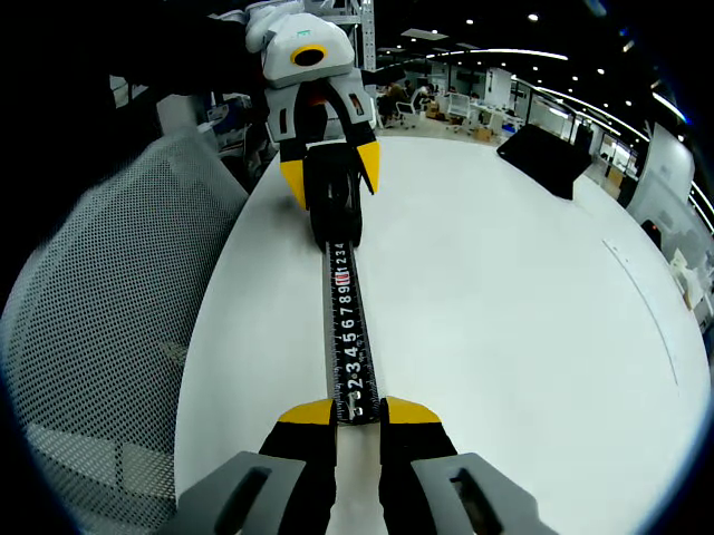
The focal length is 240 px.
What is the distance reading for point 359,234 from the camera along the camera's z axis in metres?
0.20

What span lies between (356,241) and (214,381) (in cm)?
16.1

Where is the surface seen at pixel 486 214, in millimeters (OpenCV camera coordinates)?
(149, -79, 240)

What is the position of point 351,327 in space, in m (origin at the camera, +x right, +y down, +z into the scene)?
(-0.005, 0.028, 0.147)

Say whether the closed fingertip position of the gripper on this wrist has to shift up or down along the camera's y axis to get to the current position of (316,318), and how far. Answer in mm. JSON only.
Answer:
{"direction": "up", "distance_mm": 37}

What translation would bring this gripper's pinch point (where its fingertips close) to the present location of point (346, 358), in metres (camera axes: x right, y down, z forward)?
(-0.012, -0.018, 0.007)

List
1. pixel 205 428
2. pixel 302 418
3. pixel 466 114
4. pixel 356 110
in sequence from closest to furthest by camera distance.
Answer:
1. pixel 302 418
2. pixel 205 428
3. pixel 356 110
4. pixel 466 114

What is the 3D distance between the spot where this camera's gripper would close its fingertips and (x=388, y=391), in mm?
13

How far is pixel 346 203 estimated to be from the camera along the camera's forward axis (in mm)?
188

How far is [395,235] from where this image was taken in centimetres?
21.7

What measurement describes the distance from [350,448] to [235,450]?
7.0 centimetres

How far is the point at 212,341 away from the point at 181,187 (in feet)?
0.69

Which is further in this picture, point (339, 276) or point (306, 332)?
point (339, 276)

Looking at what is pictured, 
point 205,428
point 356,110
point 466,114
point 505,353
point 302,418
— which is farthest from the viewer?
point 466,114

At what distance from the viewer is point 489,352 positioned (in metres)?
0.14

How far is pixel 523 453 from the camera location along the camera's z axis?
88 millimetres

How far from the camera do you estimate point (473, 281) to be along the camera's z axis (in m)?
0.18

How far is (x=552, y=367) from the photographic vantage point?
0.399 feet

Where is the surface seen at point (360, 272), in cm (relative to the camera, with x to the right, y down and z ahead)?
(0.1, -0.8, 18.8)

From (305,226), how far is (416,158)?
24.4 cm

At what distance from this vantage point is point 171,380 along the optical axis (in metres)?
0.14

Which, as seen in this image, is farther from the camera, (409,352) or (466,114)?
(466,114)

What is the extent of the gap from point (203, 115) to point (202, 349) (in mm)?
2935

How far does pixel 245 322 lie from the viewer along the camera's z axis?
0.526 ft

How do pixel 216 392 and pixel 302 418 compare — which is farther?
pixel 216 392

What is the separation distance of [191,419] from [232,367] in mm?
52

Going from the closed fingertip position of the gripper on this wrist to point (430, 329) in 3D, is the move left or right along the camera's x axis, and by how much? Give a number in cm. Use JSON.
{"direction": "right", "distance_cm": 4.4}
